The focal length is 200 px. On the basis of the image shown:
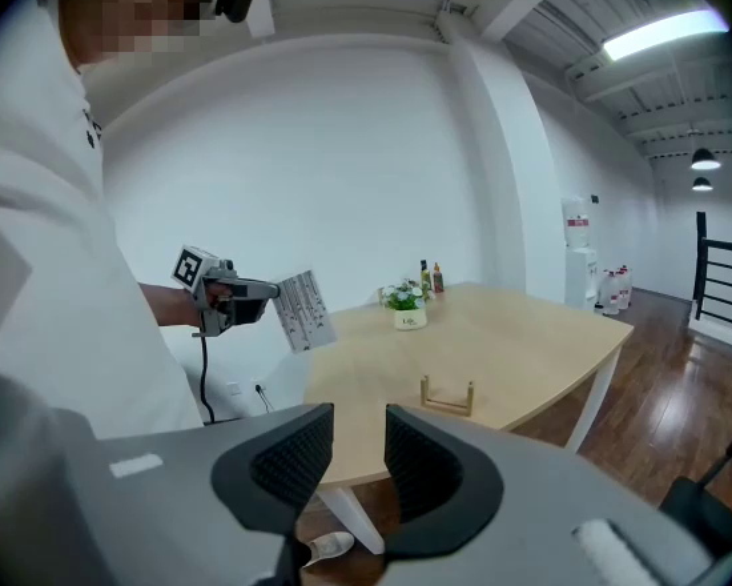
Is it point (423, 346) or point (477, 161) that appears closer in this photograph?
point (423, 346)

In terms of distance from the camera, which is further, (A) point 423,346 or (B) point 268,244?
(B) point 268,244

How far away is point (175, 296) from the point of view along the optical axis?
0.276m

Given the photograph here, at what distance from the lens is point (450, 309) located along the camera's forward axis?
85.0 centimetres

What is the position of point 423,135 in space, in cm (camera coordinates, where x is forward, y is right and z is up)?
(110.3, 37.5, 101.5)

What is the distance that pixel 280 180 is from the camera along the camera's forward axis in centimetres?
101.7

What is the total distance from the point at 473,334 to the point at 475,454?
61.5 cm

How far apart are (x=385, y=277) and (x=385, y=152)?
2.497ft

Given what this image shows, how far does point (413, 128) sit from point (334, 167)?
579 mm

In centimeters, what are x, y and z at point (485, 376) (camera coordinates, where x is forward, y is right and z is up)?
(39.5, 27.0, -18.3)

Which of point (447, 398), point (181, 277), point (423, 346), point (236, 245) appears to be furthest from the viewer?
point (236, 245)

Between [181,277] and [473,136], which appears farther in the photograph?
[473,136]

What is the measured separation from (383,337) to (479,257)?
1008 mm

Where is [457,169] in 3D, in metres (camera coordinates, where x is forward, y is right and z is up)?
(1.171, 0.601, 0.816)

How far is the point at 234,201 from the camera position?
98.7cm

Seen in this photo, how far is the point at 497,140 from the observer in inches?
39.50

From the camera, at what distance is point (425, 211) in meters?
1.178

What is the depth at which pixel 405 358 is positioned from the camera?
538mm

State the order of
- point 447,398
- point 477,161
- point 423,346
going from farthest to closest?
point 477,161 > point 423,346 > point 447,398

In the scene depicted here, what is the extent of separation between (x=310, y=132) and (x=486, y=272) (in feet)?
4.732

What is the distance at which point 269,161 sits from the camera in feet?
3.241

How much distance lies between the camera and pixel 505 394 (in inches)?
12.80

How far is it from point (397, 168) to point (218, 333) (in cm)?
123.9
